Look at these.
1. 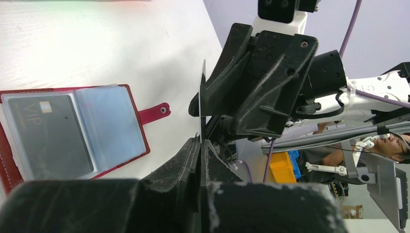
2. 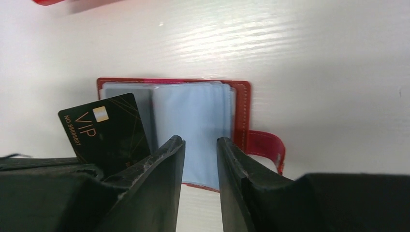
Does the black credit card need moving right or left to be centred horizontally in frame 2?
right
